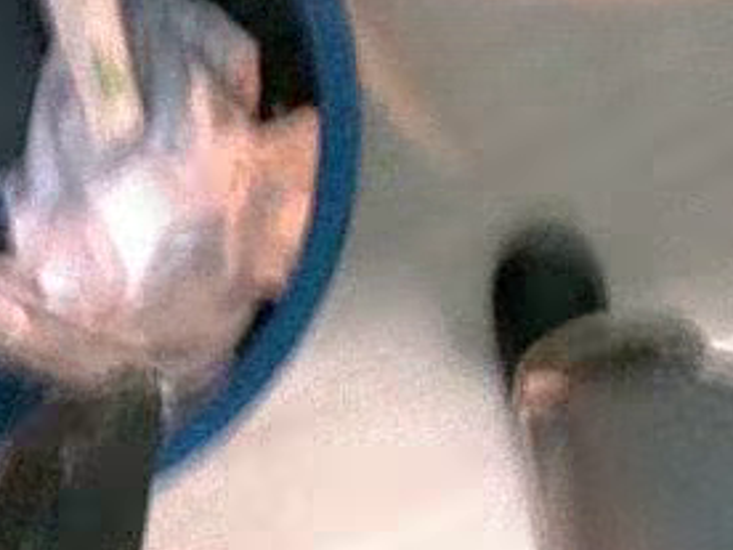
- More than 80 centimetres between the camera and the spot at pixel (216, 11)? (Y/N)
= N
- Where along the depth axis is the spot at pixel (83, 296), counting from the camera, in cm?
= 44.5
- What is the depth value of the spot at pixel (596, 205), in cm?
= 60.4
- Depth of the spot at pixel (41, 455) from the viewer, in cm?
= 8.4
